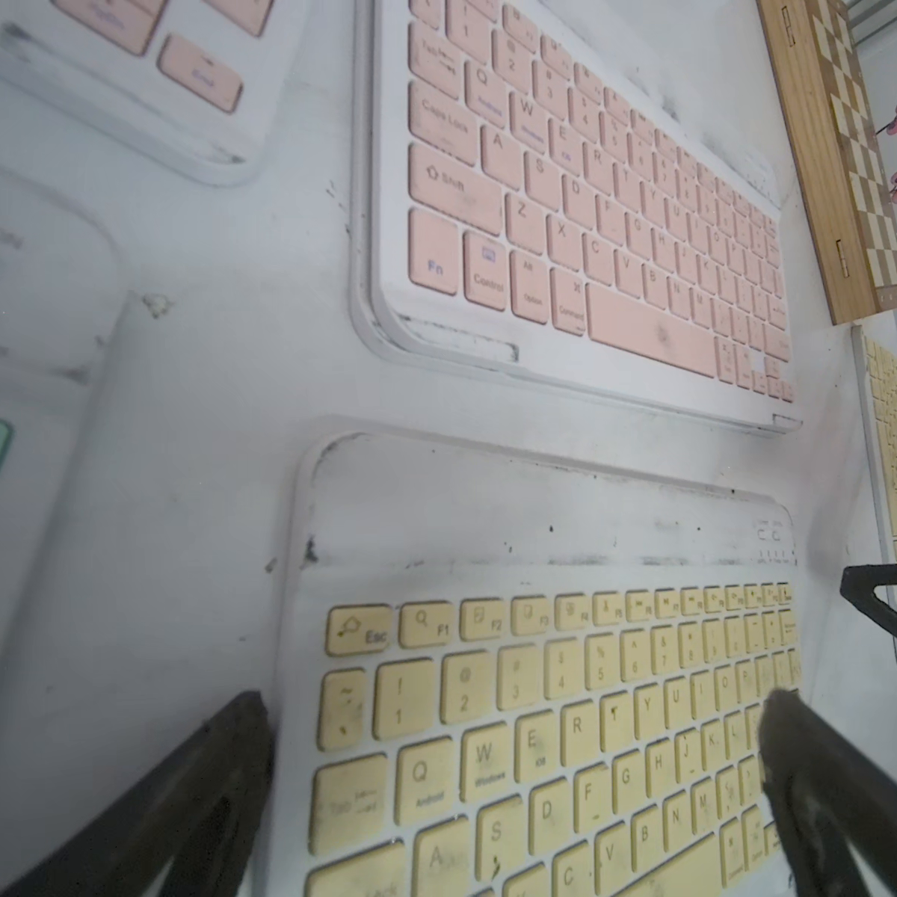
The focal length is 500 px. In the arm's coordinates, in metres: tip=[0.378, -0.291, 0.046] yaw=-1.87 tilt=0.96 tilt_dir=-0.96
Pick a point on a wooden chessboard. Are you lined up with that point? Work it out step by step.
Wooden chessboard: at (839, 213)
Going straight down, the gripper lands at: (445, 696)
Error right in the picture ≈ 0.304 m
Error up in the picture ≈ 0.250 m
Picture right, in the arm's axes = (cos(yaw), sin(yaw)) = (cos(-1.87), sin(-1.87)) = (-0.295, -0.956)
Picture up, in the arm's axes = (-sin(yaw), cos(yaw)) = (0.956, -0.295)
Move = error right * picture right + error up * picture up = 0.304 * (-0.295, -0.956) + 0.250 * (0.956, -0.295) = (0.149, -0.364) m
Goal = tip + move = (0.378, -0.291) + (0.149, -0.364) = (0.527, -0.655) m
Length of the move = sqrt(0.149^2 + (-0.364)^2) = 0.393 m
Lined up (within 0.02 m)? 0.393 >= 0.02, so no
